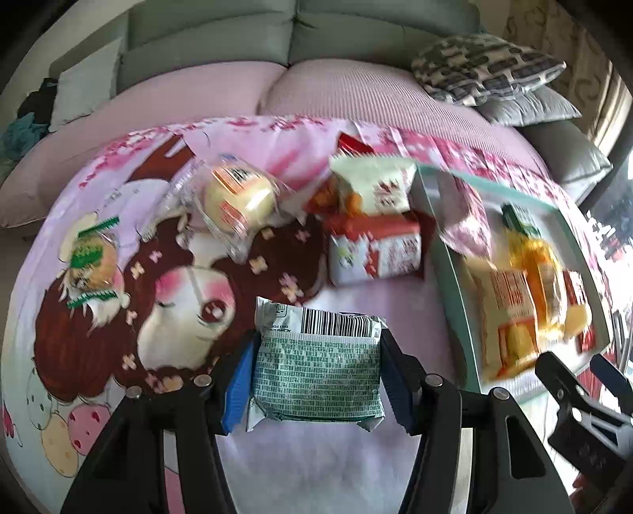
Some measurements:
Relative to the camera, pixel 197,338 sits at a depth of 14.9 cm.
Relative to the camera, pixel 277,74 sits at a depth of 56.6 cm.
Relative to the camera, pixel 246,228 sits at a depth of 16.4 cm.
Relative to the camera, pixel 342,294 sits at a depth of 17.3 cm.
Relative to the camera, pixel 400,245 sits at a depth of 15.5 cm.
Relative to the camera, pixel 321,425 sits at a depth of 12.8 cm.
